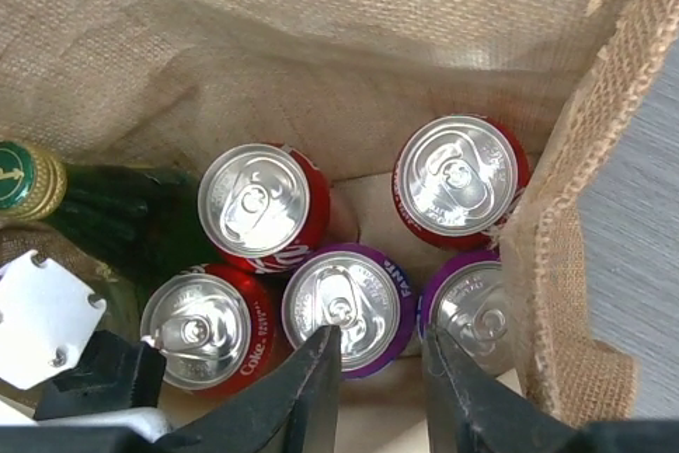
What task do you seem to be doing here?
Handling drinks in a bag

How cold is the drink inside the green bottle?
Can't tell from the photo

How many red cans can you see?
Three

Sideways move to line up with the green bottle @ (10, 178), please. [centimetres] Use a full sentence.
The lateral offset of the green bottle @ (10, 178) from the gripper fingertips is 13.1 centimetres to the left.

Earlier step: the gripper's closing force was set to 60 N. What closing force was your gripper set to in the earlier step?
My gripper's closing force was set to 60 N.

